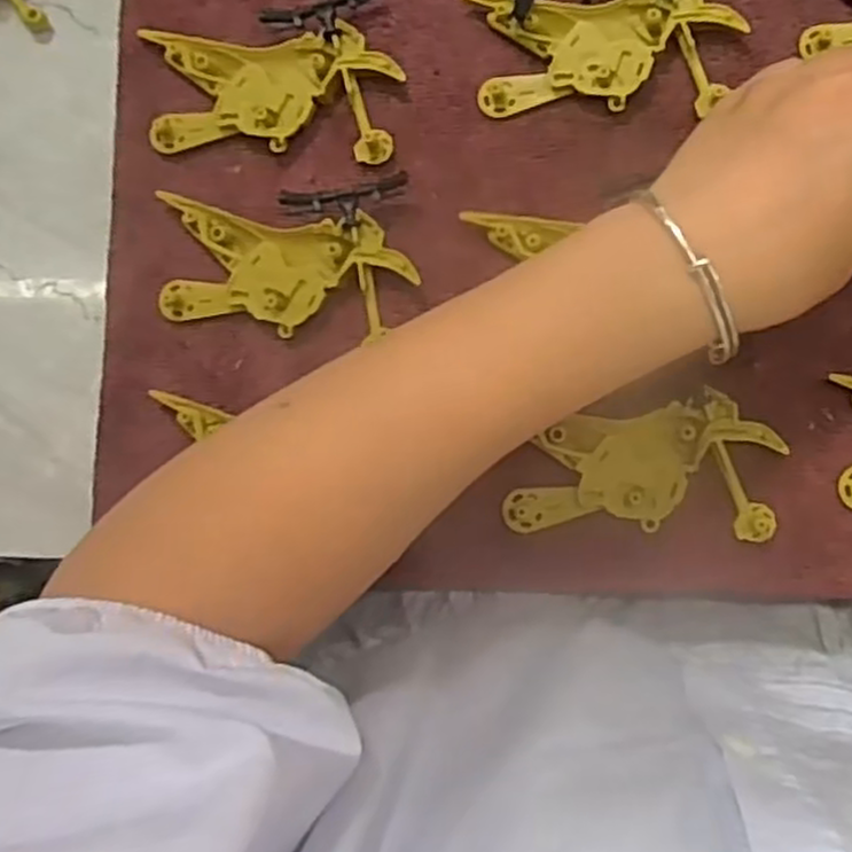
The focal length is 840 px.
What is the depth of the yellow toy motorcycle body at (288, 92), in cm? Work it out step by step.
Edges: (165, 60), (405, 74)
Actual size: about 9.5 cm
Size in pixels = sqrt((405 - 165)^2 + (74 - 60)^2) = 240 px
Distance from the camera = focal length * actual size / size in pixels = 840 * 9.5 / 240 = 33.2 cm
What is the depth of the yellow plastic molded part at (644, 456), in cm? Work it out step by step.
Edges: (500, 507), (776, 518)
Actual size: about 10.2 cm
Size in pixels = sqrt((776 - 500)^2 + (518 - 507)^2) = 276 px
Distance from the camera = focal length * actual size / size in pixels = 840 * 10.2 / 276 = 31.0 cm
